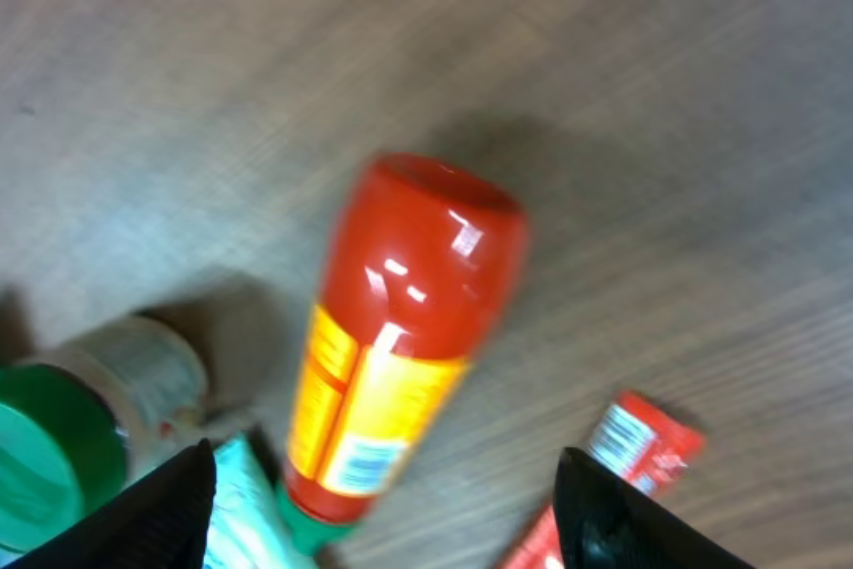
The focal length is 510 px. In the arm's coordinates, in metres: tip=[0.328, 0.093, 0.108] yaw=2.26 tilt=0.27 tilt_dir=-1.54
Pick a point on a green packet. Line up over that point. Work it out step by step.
Green packet: pixel (250, 544)
Spot straight below the gripper: (429, 346)
Offset right in the image ≈ -0.088 m
Offset up in the image ≈ -0.124 m
Image right, in the arm's axes = (cos(yaw), sin(yaw)) = (cos(2.26), sin(2.26)) = (-0.636, 0.772)
Image up, in the arm's axes = (-sin(yaw), cos(yaw)) = (-0.772, -0.636)
Move = offset right × image right + offset up × image up = -0.088 × (-0.636, 0.772) + (-0.124) × (-0.772, -0.636) = (0.152, 0.011) m
Target = tip + move = (0.328, 0.093) + (0.152, 0.011) = (0.480, 0.104) m
Distance to move = √(0.152² + 0.011²) = 0.152 m
Already lined up (within 0.02 m)? 0.152 ≥ 0.02, so no
